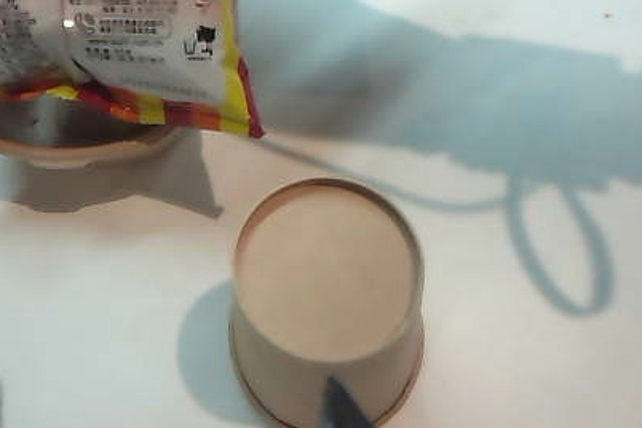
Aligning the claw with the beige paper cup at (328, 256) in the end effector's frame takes 4 centimeters right and 5 centimeters down.
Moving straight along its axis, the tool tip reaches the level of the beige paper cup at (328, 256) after 9 centimeters.
